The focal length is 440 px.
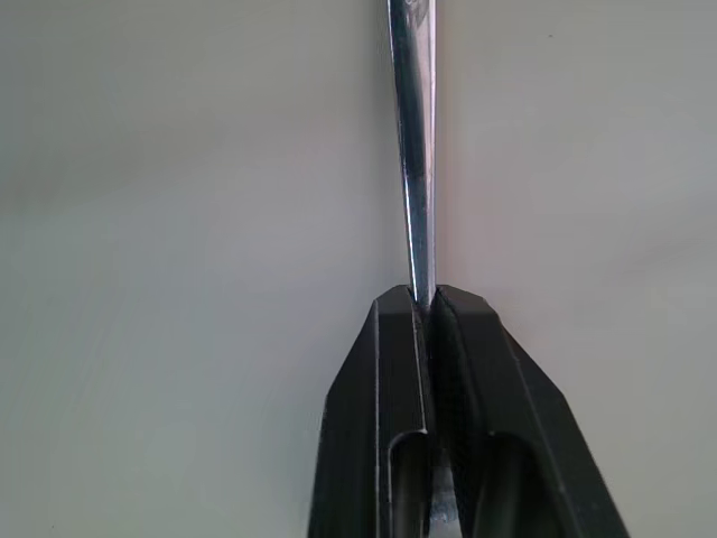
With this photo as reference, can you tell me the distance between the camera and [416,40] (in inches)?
3.45

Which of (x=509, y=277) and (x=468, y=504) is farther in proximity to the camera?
(x=509, y=277)

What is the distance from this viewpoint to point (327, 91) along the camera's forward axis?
10.1cm

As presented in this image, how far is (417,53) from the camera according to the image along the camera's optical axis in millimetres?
88

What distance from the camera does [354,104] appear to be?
99 mm

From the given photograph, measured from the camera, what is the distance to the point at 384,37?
0.318 ft

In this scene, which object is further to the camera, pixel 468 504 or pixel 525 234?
pixel 525 234

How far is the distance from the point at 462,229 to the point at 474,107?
0.090 feet

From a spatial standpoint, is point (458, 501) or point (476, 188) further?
point (476, 188)

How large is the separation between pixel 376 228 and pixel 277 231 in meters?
0.023

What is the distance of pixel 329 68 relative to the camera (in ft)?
0.329

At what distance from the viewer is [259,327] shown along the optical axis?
0.104 metres

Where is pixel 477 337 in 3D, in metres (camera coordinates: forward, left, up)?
(0.071, -0.020, -0.011)

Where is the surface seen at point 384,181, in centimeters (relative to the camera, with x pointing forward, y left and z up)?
(9.9, -0.7, 2.0)

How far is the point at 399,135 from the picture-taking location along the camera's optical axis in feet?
0.307

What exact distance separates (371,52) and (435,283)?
0.053 metres

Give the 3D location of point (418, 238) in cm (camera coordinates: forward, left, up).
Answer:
(9.5, -1.4, 0.7)

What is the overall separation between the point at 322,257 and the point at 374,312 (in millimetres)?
29

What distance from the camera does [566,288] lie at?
0.102 m

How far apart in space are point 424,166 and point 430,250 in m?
0.018

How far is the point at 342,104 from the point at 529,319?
65mm
